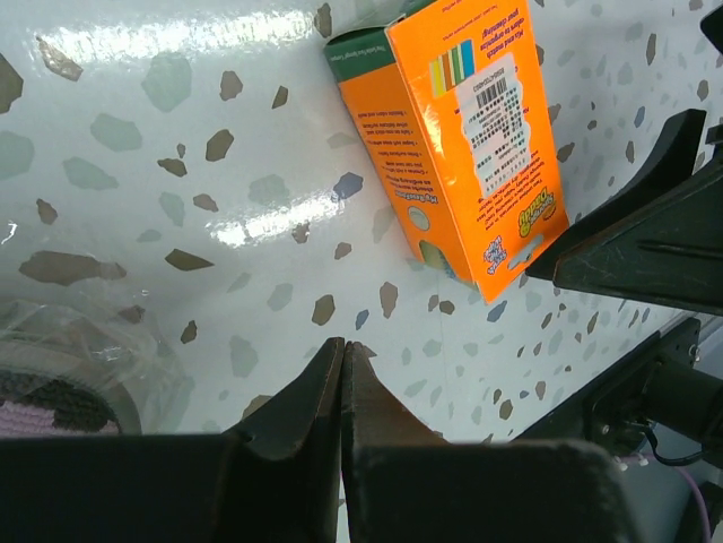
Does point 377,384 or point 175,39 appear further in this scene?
point 175,39

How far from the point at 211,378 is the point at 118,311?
5.0 cm

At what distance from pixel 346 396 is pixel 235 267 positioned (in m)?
0.11

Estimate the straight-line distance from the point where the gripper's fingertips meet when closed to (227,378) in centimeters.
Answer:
8.0

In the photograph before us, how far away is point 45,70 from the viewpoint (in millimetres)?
137

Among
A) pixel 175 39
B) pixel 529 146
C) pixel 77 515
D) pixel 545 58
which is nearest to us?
pixel 77 515

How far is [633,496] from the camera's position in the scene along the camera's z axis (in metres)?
0.52

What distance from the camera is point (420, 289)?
9.89 inches

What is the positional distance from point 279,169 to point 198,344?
0.08 metres

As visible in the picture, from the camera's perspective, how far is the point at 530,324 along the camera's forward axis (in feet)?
1.05

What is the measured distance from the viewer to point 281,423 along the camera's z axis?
0.08 metres

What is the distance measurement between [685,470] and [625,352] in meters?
0.33

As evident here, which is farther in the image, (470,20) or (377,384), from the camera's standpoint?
(470,20)

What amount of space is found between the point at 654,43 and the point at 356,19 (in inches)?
9.86

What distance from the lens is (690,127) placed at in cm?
22.6

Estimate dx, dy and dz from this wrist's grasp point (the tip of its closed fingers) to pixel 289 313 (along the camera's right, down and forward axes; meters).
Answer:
(-0.029, -0.006, 0.061)

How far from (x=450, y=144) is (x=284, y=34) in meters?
0.08

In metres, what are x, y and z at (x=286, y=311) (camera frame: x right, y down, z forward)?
(-0.039, 0.017, 0.208)

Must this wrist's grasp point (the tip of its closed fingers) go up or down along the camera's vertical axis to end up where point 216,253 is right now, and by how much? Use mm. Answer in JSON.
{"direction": "up", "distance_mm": 33}

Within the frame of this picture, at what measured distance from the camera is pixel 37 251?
0.15 meters

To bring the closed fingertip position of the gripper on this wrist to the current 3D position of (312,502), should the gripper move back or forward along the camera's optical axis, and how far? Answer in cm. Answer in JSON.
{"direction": "back", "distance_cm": 9.2}

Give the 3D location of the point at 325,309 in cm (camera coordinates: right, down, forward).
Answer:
(-2.1, 1.7, 22.0)

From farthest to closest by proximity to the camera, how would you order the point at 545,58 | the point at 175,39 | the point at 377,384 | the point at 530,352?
the point at 530,352, the point at 545,58, the point at 175,39, the point at 377,384

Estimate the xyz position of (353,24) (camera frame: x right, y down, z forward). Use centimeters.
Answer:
(-0.7, -10.7, 18.7)

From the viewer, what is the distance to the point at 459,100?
0.17 m

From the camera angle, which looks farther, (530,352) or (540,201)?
(530,352)

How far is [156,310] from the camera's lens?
0.17 metres
